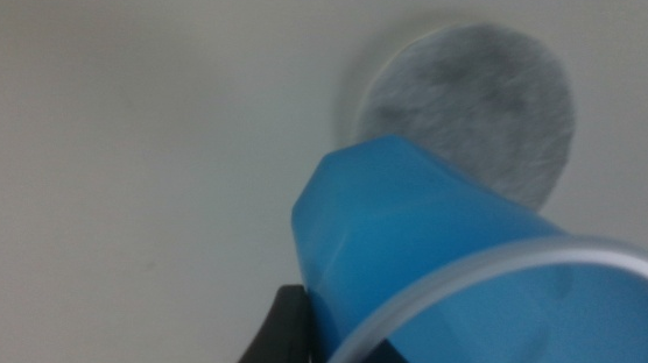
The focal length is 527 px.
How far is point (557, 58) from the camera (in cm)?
23.5
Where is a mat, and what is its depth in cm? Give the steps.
Position in the image: (477, 99)
Edge pixels: (387, 65), (570, 137)
Size in pixels = sqrt((570 - 387)^2 + (137 - 65)^2) = 197 px
True size: about 8.9 cm
Depth = focal length * true size / size in pixels = 527 * 8.9 / 197 = 23.8 cm
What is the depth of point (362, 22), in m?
0.224
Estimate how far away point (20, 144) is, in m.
0.211
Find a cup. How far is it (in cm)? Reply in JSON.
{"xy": [418, 250], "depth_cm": 17.3}
